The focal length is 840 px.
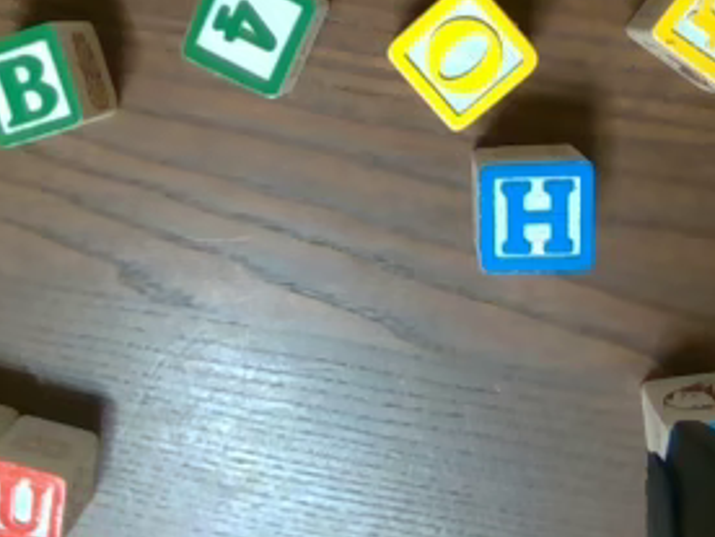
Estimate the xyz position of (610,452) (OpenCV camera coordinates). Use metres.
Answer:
(0.080, 0.058, 0.283)

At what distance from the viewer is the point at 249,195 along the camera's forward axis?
0.876ft

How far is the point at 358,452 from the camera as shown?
29.0 centimetres

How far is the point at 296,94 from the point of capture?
256 millimetres

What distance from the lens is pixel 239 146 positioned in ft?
0.86

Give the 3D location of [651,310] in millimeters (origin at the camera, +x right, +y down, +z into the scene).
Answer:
(89, 12, 268)

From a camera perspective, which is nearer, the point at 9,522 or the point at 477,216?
the point at 477,216

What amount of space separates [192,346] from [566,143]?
0.448 ft

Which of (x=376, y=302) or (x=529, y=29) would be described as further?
(x=376, y=302)

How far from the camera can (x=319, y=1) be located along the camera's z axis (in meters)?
0.23

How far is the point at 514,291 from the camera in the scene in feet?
0.89

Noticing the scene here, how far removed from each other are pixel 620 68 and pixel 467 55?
54 mm

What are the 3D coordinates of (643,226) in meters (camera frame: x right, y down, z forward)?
(0.085, -0.013, 0.260)

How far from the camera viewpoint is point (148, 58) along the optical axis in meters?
0.26

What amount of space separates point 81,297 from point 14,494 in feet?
0.22

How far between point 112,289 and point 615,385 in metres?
0.17

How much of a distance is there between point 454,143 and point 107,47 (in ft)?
0.37

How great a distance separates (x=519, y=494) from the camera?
0.950 ft

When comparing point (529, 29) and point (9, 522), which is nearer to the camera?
point (529, 29)

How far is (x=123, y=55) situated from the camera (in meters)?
0.26

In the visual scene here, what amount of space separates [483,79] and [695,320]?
0.11 meters
